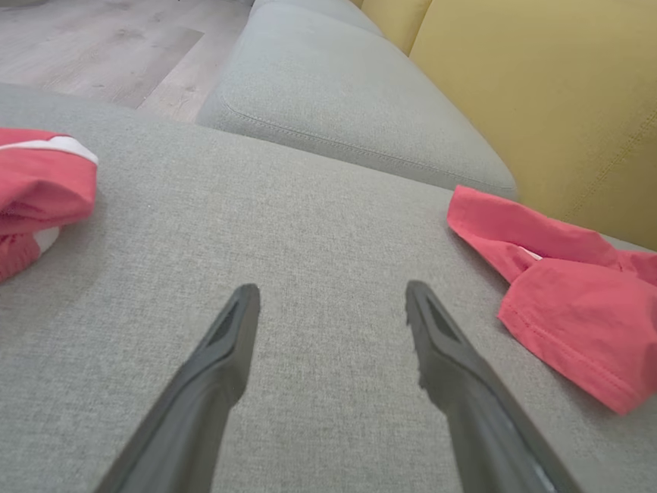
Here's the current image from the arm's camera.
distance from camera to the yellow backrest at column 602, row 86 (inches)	23.3
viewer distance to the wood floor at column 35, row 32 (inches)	53.7
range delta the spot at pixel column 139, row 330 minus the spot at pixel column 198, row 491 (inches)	4.4
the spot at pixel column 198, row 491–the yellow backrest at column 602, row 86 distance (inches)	30.3
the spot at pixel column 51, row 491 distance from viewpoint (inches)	4.7
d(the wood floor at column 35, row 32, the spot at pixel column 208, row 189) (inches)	65.4
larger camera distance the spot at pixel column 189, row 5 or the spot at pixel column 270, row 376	spot at pixel column 189, row 5
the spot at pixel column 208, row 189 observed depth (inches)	10.9
